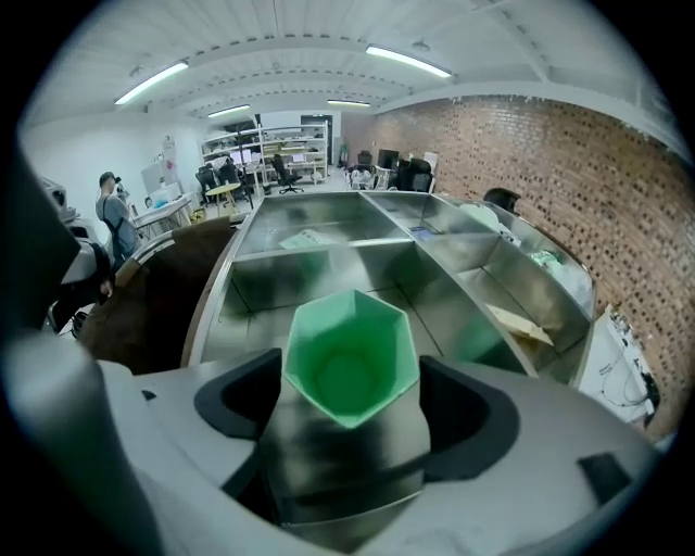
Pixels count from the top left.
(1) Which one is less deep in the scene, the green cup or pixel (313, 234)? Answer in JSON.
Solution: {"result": "green cup"}
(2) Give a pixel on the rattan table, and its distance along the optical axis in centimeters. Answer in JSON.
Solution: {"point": null, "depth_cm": null}
